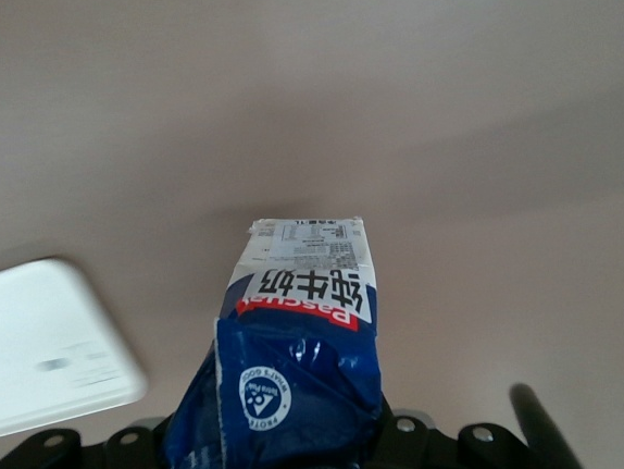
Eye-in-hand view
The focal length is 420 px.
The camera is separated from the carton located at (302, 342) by 12.8 cm.
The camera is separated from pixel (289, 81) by 40.0 cm.
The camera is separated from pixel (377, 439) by 11.1 cm.
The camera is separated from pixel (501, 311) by 48.2 cm.
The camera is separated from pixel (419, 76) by 39.1 cm.
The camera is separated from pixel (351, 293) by 17.1 cm.
